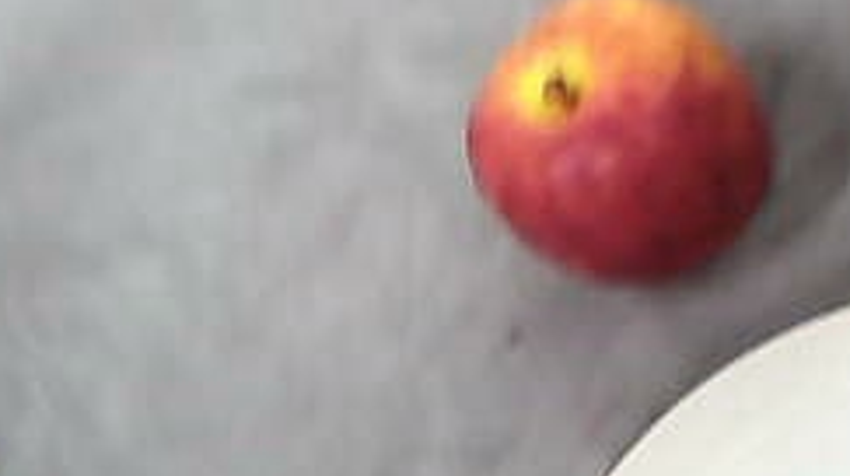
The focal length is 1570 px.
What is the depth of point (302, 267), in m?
0.509
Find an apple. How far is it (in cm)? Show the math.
Location: (617, 134)
Edges: (521, 39), (727, 244)
Apparent span = sqrt((727 - 521)**2 + (244 - 39)**2) = 291 px
True span ~ 7.4 cm
Depth = focal length * true span / apparent span = 1570 * 7.4 / 291 = 39.9 cm
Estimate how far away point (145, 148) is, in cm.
58.0
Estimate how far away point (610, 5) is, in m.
0.394
